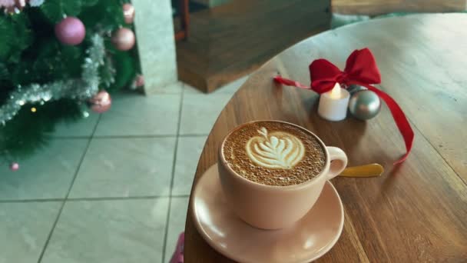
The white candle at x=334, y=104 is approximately 0.038 m in width.
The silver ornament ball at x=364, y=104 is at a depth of 0.658 m.
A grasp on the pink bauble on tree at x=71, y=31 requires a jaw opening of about 0.062 m.
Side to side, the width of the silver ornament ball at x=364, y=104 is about 0.040 m.
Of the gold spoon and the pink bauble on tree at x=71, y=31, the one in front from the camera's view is the gold spoon.
